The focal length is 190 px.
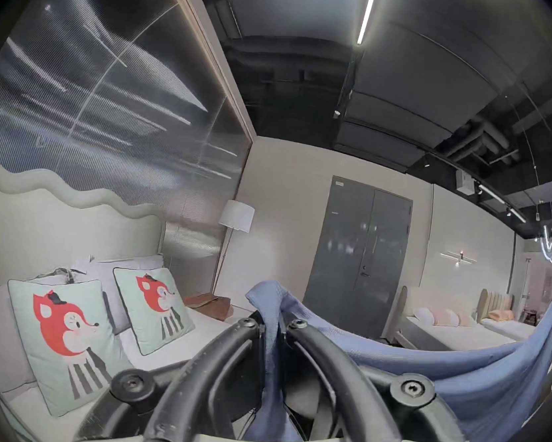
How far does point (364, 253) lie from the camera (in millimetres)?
2595

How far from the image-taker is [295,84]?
2.682 meters

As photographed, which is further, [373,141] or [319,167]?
[319,167]

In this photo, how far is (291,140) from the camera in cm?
295.8

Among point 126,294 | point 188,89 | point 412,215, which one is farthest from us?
point 412,215

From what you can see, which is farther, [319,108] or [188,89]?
[319,108]

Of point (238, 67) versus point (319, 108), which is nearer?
point (238, 67)

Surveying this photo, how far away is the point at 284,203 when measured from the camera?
280.8 cm

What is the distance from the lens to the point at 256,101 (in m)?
3.149

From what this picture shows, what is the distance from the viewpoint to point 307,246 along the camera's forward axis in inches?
105.79

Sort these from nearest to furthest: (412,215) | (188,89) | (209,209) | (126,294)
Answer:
(126,294)
(188,89)
(209,209)
(412,215)

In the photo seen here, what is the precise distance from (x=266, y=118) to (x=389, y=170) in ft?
7.563

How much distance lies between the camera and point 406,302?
2.198 metres

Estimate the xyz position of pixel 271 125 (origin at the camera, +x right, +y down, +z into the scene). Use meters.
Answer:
(-0.072, -1.675, 3.044)

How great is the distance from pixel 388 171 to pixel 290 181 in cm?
167.8

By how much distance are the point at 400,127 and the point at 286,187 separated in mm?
1828

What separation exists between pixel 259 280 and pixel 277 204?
3.775ft

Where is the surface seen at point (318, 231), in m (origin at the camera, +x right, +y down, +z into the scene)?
(0.627, 0.152, 2.704)

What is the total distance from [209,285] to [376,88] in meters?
3.088

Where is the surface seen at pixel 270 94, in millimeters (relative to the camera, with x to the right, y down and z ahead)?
(-97, -2406, 3093)

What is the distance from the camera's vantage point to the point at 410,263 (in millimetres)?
2480

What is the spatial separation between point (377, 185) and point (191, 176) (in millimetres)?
2643

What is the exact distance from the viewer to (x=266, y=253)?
2.718 m
